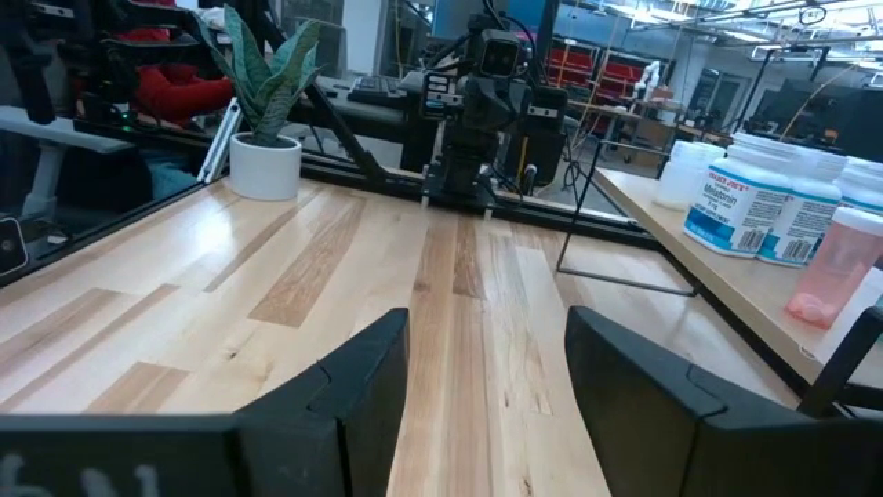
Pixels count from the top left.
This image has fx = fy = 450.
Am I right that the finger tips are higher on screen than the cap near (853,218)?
no
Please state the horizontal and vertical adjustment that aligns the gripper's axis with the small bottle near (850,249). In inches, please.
8.0 inches right, 1.0 inches down
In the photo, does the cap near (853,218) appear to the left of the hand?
no
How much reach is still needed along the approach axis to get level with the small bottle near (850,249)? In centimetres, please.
12.7 centimetres
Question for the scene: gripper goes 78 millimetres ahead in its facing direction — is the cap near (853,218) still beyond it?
yes
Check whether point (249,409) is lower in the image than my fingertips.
yes
